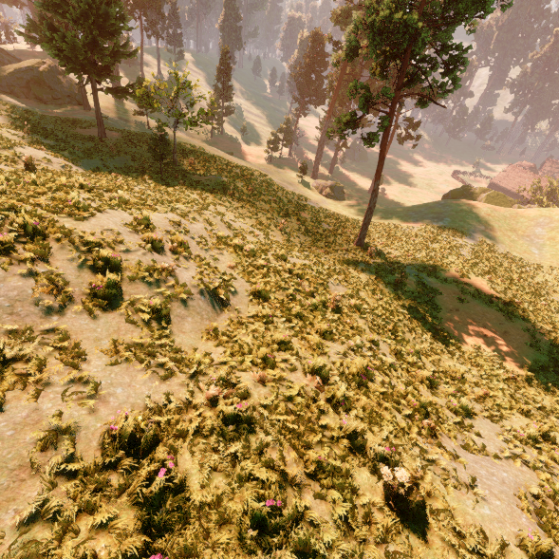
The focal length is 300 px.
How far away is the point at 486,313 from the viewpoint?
18658 mm

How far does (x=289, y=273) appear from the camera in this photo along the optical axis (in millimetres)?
13885

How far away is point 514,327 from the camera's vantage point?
17.8m

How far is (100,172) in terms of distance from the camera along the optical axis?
18568 millimetres

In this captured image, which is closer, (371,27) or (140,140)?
(371,27)

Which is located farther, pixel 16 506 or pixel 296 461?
pixel 296 461

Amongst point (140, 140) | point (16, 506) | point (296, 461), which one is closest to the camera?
point (16, 506)

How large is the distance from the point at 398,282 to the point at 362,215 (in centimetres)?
2371

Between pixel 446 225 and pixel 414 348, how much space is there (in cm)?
2724

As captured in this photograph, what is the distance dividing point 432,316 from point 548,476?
33.3 ft

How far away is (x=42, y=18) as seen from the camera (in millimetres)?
29606

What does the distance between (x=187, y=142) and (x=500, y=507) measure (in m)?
41.4

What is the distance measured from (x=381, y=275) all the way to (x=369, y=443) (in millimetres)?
14270

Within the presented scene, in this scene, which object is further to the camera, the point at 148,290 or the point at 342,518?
the point at 148,290

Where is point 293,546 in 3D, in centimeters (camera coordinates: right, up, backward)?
(17, -320, -372)

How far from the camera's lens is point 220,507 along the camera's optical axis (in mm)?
3998

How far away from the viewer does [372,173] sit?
78.6 metres

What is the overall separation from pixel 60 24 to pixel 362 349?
159 ft

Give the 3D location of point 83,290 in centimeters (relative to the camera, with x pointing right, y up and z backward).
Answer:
(-428, -24, -657)

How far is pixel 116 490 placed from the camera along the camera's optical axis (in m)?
3.70

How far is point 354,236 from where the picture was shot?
28.7m

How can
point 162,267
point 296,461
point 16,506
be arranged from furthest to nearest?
point 162,267, point 296,461, point 16,506

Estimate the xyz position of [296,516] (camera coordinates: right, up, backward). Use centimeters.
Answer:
(22, -312, -407)
